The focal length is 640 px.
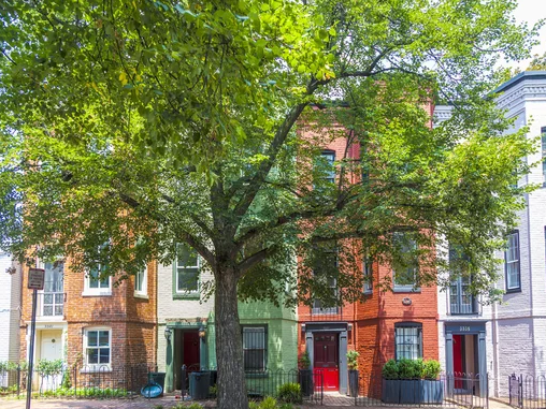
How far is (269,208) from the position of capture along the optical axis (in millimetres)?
15404

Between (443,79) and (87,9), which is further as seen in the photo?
(443,79)

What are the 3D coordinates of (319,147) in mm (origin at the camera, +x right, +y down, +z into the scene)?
(1179, -1435, 16190)

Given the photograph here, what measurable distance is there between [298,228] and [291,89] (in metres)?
3.46

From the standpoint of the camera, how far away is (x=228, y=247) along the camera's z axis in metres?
15.4

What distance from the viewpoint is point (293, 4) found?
32.3 feet

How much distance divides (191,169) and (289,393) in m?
8.76

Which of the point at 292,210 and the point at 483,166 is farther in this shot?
the point at 292,210

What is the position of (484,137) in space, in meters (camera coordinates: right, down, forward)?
(4.66, -1.47, 14.10)

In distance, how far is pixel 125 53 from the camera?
8478mm

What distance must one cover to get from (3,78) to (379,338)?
16.4 metres

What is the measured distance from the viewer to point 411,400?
20.5 metres

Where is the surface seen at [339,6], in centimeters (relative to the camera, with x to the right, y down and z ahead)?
(143, -428, 1392)

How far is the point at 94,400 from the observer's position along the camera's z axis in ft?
65.9

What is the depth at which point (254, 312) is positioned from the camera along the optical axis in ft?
75.1

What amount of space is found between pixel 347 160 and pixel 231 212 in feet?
9.62

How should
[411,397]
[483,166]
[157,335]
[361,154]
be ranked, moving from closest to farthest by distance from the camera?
[483,166] < [361,154] < [411,397] < [157,335]

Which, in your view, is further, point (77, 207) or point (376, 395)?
point (376, 395)

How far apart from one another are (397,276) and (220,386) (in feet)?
19.1

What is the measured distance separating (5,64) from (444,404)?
645 inches

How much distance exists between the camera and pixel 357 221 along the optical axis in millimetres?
14631

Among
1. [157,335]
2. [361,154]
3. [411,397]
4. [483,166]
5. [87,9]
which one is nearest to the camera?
[87,9]

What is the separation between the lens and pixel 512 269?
23.5 meters
